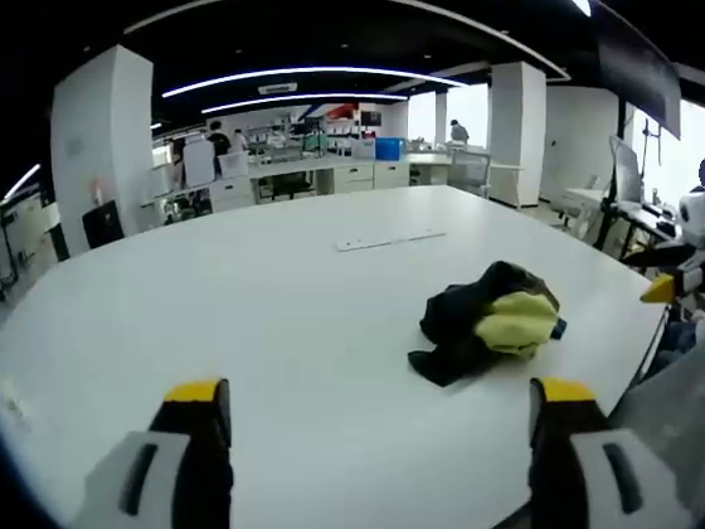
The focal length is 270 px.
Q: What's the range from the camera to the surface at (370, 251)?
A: 605mm
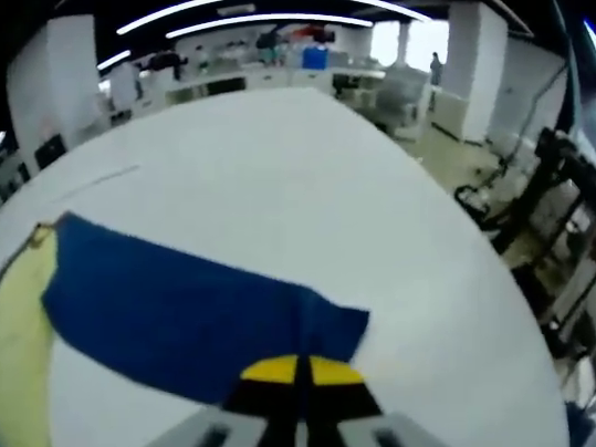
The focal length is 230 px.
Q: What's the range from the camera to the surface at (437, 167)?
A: 2001mm
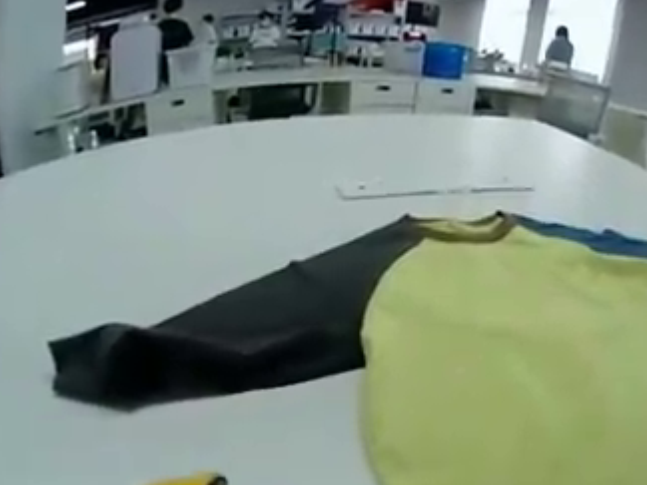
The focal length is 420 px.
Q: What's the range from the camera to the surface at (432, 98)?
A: 2441mm
